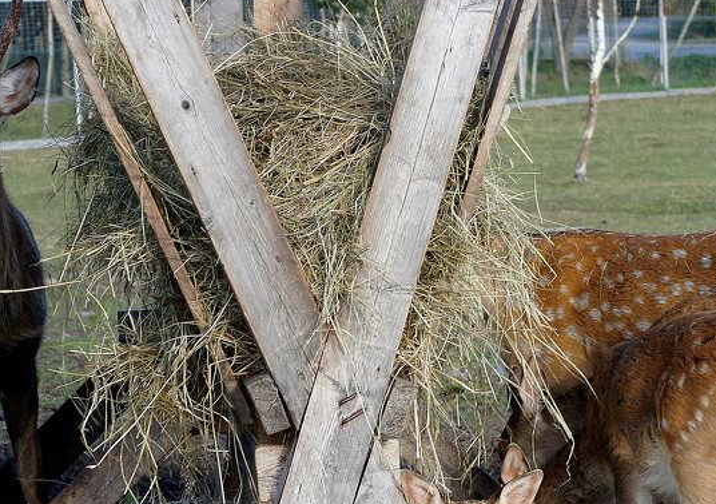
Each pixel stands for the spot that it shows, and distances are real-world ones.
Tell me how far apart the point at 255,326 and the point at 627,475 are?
1432 mm

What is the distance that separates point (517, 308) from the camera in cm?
500

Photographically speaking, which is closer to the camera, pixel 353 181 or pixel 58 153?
pixel 353 181

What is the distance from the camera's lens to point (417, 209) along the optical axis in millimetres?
4451

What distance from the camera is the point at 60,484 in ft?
21.1

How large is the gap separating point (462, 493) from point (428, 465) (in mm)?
411

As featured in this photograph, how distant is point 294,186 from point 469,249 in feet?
1.86

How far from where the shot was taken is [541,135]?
22051 millimetres

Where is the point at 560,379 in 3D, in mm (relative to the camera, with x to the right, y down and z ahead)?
(785, 492, 6094)

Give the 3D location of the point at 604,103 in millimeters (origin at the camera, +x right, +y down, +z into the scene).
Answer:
(4134, -2494, 26440)

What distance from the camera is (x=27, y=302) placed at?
19.9ft

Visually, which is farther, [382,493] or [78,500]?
[78,500]

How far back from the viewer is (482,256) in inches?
189

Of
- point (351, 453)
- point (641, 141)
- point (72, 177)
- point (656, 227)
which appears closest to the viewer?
point (351, 453)

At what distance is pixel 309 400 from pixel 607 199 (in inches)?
458

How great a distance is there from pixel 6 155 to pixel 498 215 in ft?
50.5

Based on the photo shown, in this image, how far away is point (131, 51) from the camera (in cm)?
435

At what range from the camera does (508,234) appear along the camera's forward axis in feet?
16.3

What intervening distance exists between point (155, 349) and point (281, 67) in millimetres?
954

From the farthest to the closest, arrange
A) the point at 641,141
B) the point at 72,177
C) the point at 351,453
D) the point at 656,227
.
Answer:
the point at 641,141 > the point at 656,227 > the point at 72,177 > the point at 351,453

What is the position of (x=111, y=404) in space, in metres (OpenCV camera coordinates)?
(-0.76, 0.47, 4.97)

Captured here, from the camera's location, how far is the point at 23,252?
20.5ft
